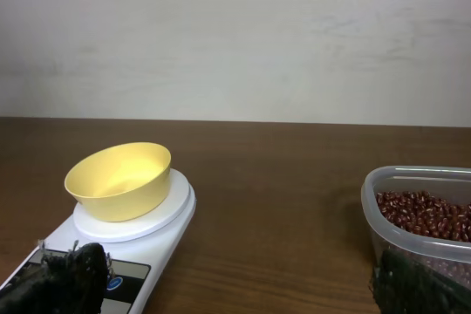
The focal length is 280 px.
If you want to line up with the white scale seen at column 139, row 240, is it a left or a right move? left
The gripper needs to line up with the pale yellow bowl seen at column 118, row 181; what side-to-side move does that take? left by 6.8 inches
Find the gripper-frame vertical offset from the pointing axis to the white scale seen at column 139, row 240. down by 5.6 inches
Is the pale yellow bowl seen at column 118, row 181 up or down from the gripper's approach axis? down
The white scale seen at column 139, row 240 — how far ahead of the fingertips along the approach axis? 6.8 inches
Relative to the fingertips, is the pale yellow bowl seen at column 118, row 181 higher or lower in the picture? higher
